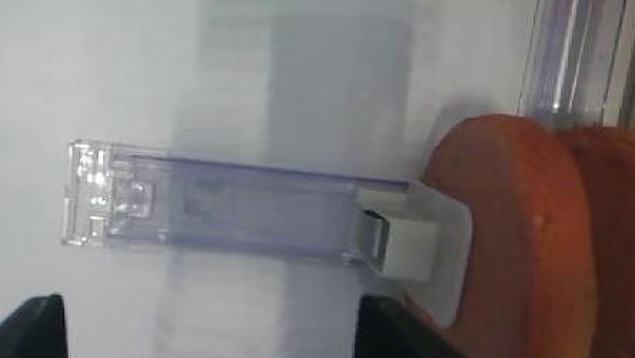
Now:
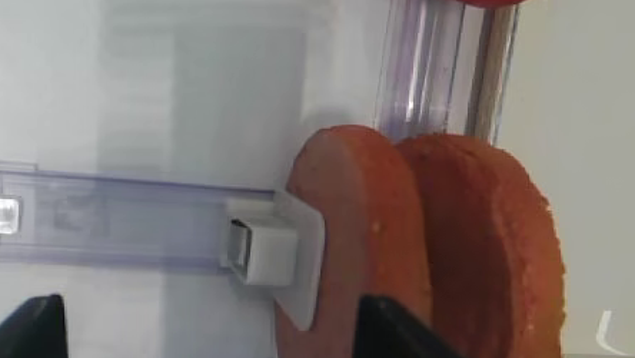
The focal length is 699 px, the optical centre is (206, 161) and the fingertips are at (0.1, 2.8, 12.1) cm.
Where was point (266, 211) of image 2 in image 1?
[400, 203]
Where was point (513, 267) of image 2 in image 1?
out of view
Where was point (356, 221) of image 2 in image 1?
[512, 214]
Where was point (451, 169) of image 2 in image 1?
[613, 163]
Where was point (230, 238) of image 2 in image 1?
[363, 229]
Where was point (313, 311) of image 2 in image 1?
[457, 308]
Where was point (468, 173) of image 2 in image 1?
[634, 168]
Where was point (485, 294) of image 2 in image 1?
out of view
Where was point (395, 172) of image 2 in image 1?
[557, 164]
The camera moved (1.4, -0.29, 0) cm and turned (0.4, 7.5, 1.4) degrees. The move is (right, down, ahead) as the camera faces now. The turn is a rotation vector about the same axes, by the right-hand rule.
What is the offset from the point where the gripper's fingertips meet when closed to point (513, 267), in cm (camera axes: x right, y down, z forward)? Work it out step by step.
Same point in image 1: out of view, so can't triangulate
Depth by eye ≈ 18.6 cm
Right of the camera = (x - centre x) * depth / focal length = (513 - 206) * 18.6 / 699 = 8.2 cm
Down from the camera = (y - centre y) * depth / focal length = (267 - 161) * 18.6 / 699 = 2.8 cm
From the fingertips = (right, down, depth) - fingertips = (8.2, 2.8, 18.6) - (0.1, 2.8, 12.1) = (8.1, 0.0, 6.5) cm
Between the fingers? no
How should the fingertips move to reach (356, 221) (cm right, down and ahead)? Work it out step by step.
Same point in image 1: (512, 214)
Lens distortion: small
With the camera's turn undone = (512, 214) rotated by (-0.4, -7.5, -1.4) degrees = (410, 210)
Parallax in x = 410 - 356 = 54 px
Pixels from centre = 410 - 206 = 204 px
Depth = (focal length * move right - pixels from centre * move ahead) / parallax = (699 * 1.4 - 204 * 0) / 54 = (978.6 - 0) / 54 = 978.6 / 54 = 18.1 cm
Right of the camera = (x - centre x) * depth / focal length = (356 - 206) * 18.1 / 699 = 3.9 cm
Down from the camera = (y - centre y) * depth / focal length = (221 - 161) * 18.1 / 699 = 1.6 cm
From the fingertips = (right, down, depth) - fingertips = (3.9, 1.6, 18.1) - (0.1, 2.8, 12.1) = (3.8, -1.2, 6.0) cm
Between the fingers? no
